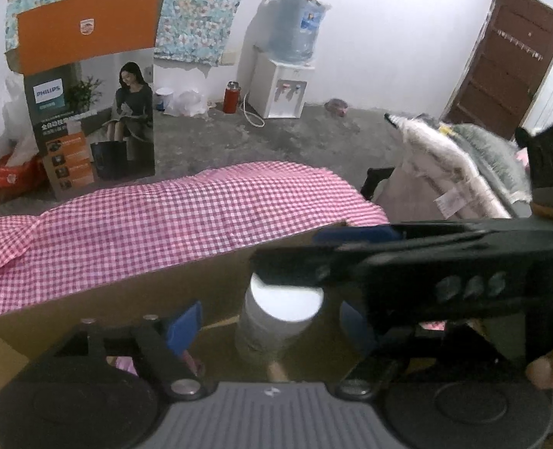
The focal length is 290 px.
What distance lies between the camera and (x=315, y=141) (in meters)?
1.581

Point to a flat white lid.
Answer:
(280, 312)

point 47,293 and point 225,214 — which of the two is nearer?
point 47,293

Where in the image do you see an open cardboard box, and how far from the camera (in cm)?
[115,305], 17.9 cm

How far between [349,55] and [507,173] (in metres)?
1.538

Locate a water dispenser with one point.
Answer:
(280,90)

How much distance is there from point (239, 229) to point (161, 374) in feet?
1.012

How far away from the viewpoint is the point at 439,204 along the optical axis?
56.9 cm

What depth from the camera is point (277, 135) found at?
151.8 cm

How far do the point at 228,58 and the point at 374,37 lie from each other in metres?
1.059

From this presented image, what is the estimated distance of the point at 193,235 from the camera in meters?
0.343

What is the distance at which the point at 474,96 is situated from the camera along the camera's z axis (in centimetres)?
223.7

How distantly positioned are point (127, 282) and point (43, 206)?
1039 millimetres

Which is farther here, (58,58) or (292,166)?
(58,58)

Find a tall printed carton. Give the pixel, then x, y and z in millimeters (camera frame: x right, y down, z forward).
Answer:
(96,128), at (-612, -337, 805)

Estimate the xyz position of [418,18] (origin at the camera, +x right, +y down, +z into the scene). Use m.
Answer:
(1.107, -1.630, 1.612)

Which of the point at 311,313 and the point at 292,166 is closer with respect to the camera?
the point at 311,313

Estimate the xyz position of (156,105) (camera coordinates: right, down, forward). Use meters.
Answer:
(-0.677, -0.688, 1.438)

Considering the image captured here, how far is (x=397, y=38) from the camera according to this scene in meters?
1.720

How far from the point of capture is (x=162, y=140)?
1.263 metres

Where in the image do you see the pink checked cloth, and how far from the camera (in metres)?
[192,212], 0.353 metres

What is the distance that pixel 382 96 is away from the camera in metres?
2.121
